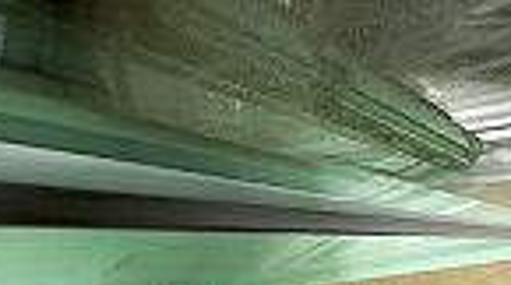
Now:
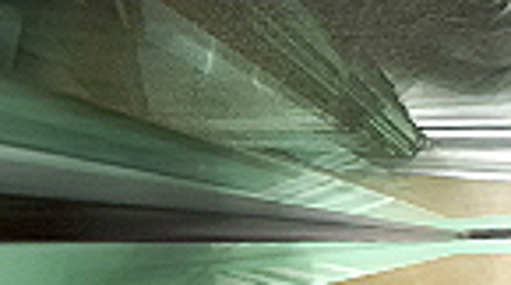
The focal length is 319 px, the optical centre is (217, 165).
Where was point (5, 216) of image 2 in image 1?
on the gripper
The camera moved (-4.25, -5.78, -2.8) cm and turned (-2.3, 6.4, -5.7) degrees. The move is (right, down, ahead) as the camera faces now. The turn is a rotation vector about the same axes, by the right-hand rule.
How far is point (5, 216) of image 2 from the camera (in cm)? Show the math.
Match in image 1: it moves with the camera, so can't triangulate
Depth ~ 11.1 cm
